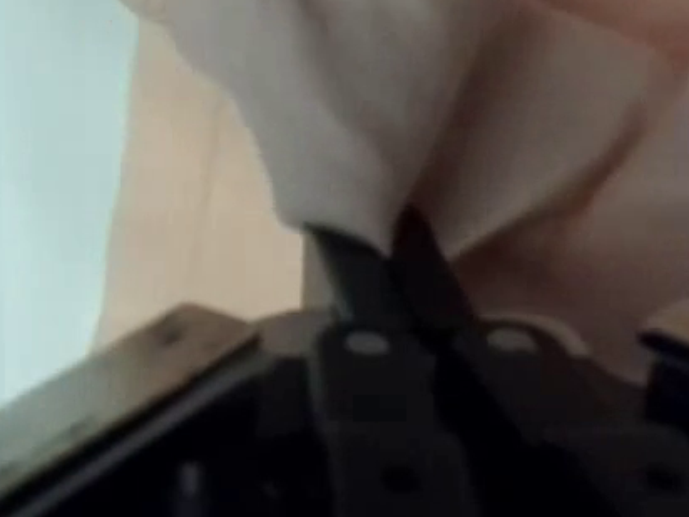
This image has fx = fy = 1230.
How far would I have to move to get from the peach cloth seen at (350, 17) to the point at (328, 368) in a straight line? -> Approx. 5.5 centimeters.
What's the z-distance of the point at (631, 164) from the camera? -> Approx. 17.8 centimeters.
What's the distance to the peach cloth seen at (350, 17) from the camera position? -> Approx. 16.1 centimeters.
Checking: how far is the point at (316, 290) from my camera right now? -> Approx. 15.9 centimeters.
